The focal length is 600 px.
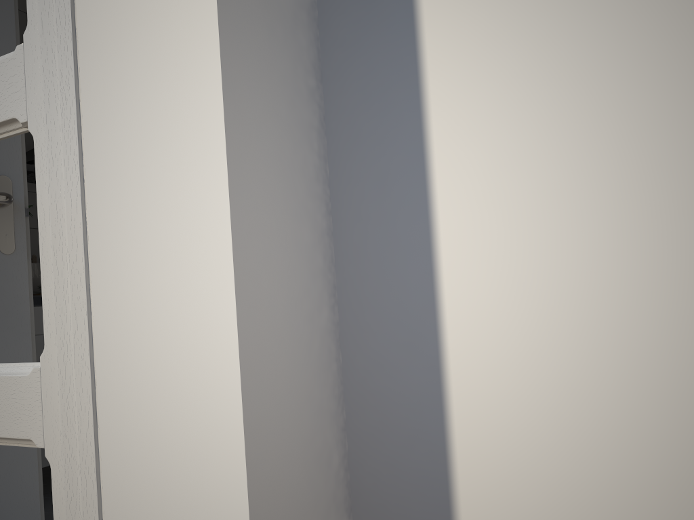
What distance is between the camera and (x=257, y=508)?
1.94ft

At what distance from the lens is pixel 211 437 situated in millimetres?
598

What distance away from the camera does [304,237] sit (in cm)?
71

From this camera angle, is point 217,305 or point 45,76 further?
point 45,76

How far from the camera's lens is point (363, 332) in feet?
2.47

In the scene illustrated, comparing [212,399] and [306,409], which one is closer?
[212,399]

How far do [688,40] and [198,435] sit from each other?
2.05 feet

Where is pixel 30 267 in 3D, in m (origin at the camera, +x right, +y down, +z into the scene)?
(-0.90, -0.05, 1.71)

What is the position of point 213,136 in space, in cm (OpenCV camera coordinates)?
(-13, -15, 60)

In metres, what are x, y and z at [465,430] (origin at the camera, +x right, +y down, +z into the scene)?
(0.14, 0.17, 0.69)

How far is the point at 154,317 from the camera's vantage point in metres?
0.63

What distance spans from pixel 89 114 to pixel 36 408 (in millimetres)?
401

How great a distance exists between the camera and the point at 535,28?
66 cm

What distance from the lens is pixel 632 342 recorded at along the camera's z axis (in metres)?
0.61

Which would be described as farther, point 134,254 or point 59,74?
point 59,74

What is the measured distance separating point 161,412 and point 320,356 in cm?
19

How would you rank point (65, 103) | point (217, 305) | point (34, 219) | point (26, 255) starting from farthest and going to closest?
1. point (34, 219)
2. point (26, 255)
3. point (65, 103)
4. point (217, 305)

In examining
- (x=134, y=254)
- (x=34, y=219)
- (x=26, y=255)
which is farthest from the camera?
(x=34, y=219)

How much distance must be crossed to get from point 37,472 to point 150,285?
1.33 metres

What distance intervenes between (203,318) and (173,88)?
0.24 m

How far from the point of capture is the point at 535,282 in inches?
25.8

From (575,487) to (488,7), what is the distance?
54 centimetres

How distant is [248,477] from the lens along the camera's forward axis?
1.90 ft
